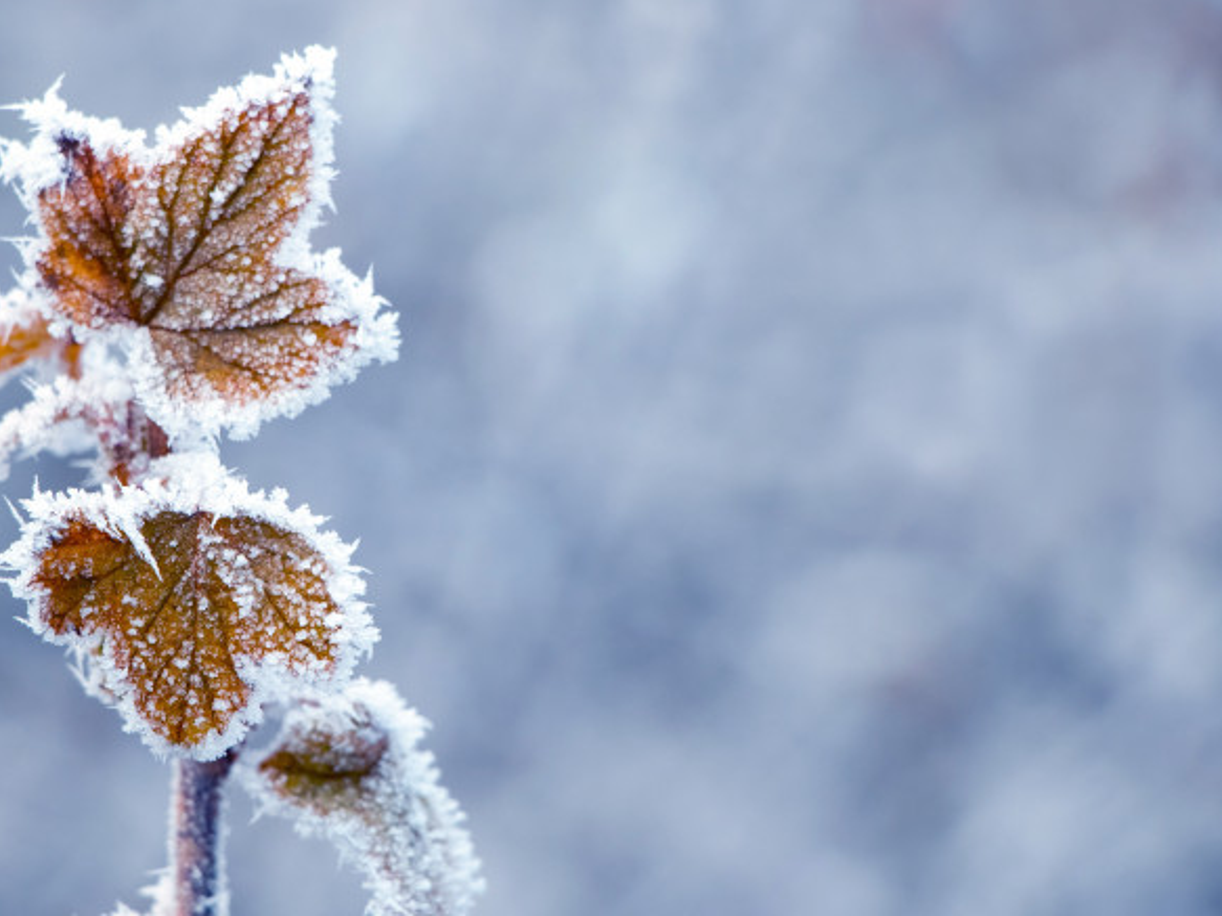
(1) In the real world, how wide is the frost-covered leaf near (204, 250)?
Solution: 35 millimetres
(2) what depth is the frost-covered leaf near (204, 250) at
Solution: 132 millimetres
